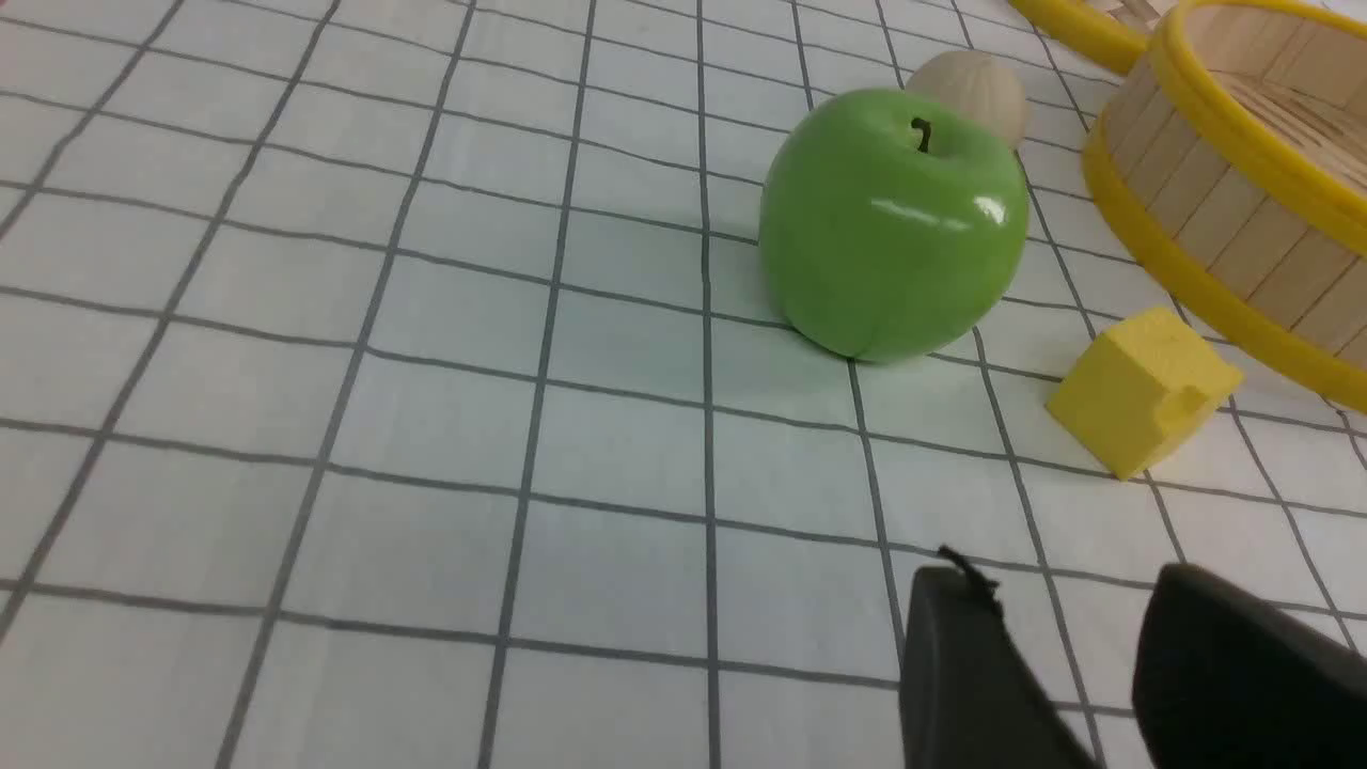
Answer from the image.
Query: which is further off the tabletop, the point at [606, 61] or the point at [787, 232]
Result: point at [787, 232]
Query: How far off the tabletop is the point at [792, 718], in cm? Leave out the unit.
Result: 0.0
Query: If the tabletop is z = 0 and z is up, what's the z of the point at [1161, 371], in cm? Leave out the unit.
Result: 3.5
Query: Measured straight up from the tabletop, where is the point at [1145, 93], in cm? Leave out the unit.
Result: 4.4
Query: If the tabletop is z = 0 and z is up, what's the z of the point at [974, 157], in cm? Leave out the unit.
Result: 7.1
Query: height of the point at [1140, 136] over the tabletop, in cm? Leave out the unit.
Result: 3.2
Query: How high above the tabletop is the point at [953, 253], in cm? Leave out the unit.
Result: 5.5
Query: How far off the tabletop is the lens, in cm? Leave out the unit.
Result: 19.9
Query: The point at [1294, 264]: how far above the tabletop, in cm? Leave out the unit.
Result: 3.7
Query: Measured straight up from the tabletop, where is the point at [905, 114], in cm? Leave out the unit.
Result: 7.1
